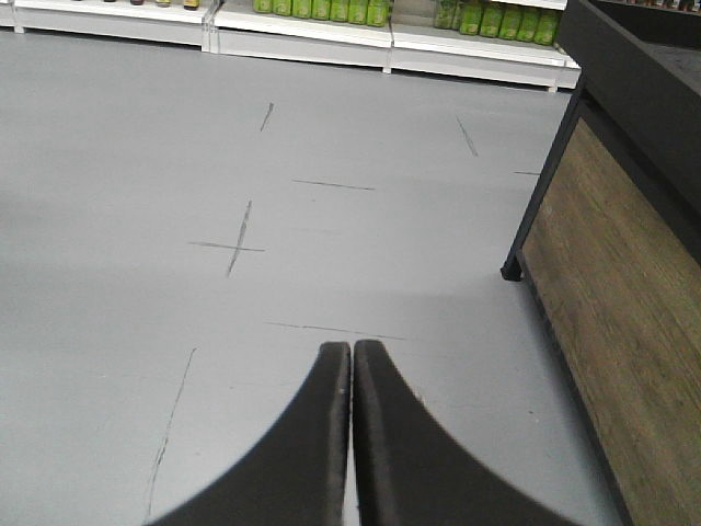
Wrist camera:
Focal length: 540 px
Distance between pixel column 44, row 243 and pixel column 460, row 329 please
1) 1.14 m
2) 1.96 m
1
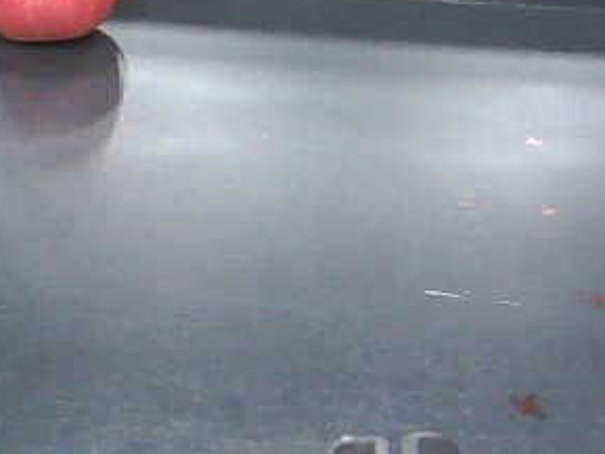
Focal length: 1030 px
Distance between pixel column 260, row 166 and pixel column 572, row 371 please
1) 0.22 m
2) 0.11 m
3) 0.99 m
4) 0.47 m
1
